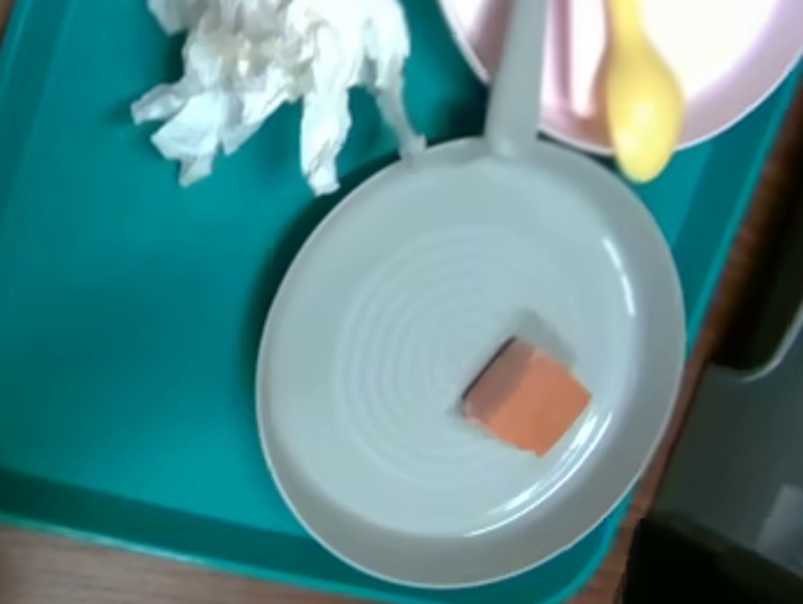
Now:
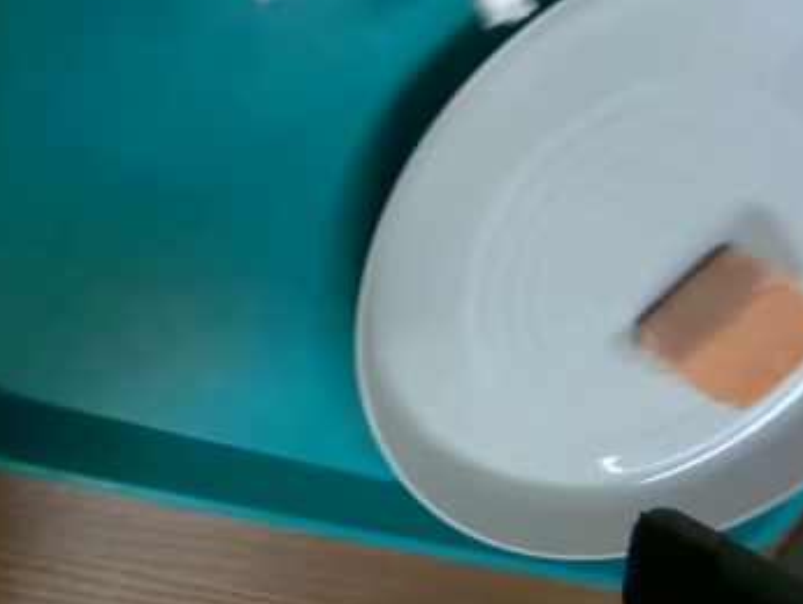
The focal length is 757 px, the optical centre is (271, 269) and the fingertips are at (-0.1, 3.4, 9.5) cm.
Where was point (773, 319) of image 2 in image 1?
[543, 385]
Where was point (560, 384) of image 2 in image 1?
[413, 448]
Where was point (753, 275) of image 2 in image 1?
[526, 355]
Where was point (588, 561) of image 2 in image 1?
[462, 589]
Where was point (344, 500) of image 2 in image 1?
[263, 549]
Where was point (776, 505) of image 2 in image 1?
[593, 532]
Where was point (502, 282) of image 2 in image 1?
[359, 371]
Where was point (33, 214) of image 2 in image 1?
[31, 329]
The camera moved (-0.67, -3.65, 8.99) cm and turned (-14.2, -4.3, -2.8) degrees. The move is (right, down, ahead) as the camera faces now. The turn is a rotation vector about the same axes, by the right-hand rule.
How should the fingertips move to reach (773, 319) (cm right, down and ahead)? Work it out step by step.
In image 1: (543, 385)
Lens distortion: small
Corrected for the turn = (543, 385) rotated by (14.2, 4.3, 2.8) degrees = (605, 212)
Shift in x = 605 - 773 = -168 px
Pixels from centre = 605 - 271 = 334 px
Depth = (focal length * move right - pixels from centre * move ahead) / shift = (757 * (-0.67) - 334 * 8.99) / (-168) = (-507.19 - 3002.66) / (-168) = -3509.85 / (-168) = 20.9 cm
Right of the camera = (x - centre x) * depth / focal length = (773 - 271) * 20.9 / 757 = 13.9 cm
Down from the camera = (y - centre y) * depth / focal length = (319 - 269) * 20.9 / 757 = 1.4 cm
From the fingertips = (right, down, depth) - fingertips = (13.9, 1.4, 20.9) - (-0.1, 3.4, 9.5) = (14.0, -2.0, 11.4) cm
Between the fingers? no
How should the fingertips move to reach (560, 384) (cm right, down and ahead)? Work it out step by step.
In image 1: (413, 448)
Lens distortion: small
Corrected for the turn = (413, 448) rotated by (14.2, 4.3, 2.8) degrees = (464, 266)
Shift in y = 266 - 384 = -118 px
Pixels from centre = 266 - 269 = -3 px
Depth = (focal length * move down - pixels from centre * move ahead) / shift = (757 * (-3.65) - (-3) * 8.99) / (-118) = (-2763.05 - (-26.97)) / (-118) = -2736.08 / (-118) = 23.2 cm
Right of the camera = (x - centre x) * depth / focal length = (560 - 271) * 23.2 / 757 = 8.9 cm
Down from the camera = (y - centre y) * depth / focal length = (384 - 269) * 23.2 / 757 = 3.5 cm
From the fingertips = (right, down, depth) - fingertips = (8.9, 3.5, 23.2) - (-0.1, 3.4, 9.5) = (9.0, 0.1, 13.7) cm
Between the fingers? no
